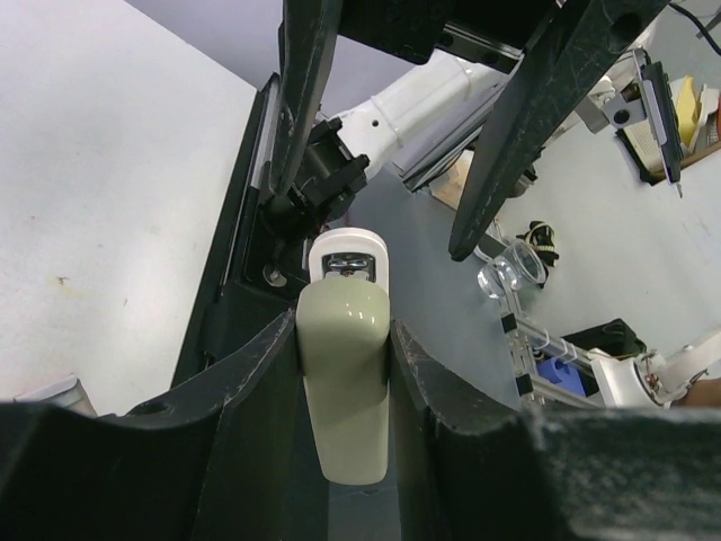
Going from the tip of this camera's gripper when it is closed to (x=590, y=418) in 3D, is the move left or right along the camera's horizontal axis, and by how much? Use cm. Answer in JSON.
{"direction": "right", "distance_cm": 2.3}

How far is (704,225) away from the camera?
2.000 m

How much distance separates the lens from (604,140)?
2.531 metres

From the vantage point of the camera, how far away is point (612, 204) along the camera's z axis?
2369 mm

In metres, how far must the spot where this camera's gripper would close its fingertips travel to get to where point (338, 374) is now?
0.056

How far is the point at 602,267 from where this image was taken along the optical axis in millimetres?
2299

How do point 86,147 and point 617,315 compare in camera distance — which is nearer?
point 86,147

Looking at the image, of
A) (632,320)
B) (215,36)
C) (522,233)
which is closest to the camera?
(215,36)

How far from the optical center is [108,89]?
0.482 m

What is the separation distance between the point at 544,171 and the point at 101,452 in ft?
10.044

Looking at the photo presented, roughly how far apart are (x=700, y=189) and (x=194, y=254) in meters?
2.430

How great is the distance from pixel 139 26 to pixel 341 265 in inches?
22.96

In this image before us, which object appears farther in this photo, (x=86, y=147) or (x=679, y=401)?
(x=679, y=401)

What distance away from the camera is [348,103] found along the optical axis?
0.749 m

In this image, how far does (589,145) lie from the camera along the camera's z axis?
258.7 cm

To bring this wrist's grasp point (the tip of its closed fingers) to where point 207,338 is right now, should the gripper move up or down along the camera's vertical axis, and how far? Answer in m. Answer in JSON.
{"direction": "down", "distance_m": 0.042}

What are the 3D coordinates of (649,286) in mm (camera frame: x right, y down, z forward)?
(1389, 54, 2091)

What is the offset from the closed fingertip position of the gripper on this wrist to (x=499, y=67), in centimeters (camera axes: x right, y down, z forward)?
(6.2, -10.0, 2.6)

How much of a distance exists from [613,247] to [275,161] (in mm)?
2536

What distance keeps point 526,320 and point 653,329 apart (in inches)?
63.11

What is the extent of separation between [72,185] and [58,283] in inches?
4.06

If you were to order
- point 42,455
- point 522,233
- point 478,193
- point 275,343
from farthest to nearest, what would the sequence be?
point 522,233 > point 478,193 > point 275,343 > point 42,455

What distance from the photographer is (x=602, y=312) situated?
221.9cm

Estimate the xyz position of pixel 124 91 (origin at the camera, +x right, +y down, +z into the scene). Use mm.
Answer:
(-264, -207, 495)

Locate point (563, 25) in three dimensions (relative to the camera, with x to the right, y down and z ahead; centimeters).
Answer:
(6.1, -7.4, 13.0)

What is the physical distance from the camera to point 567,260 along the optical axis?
2465 millimetres

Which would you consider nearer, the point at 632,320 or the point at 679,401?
the point at 679,401
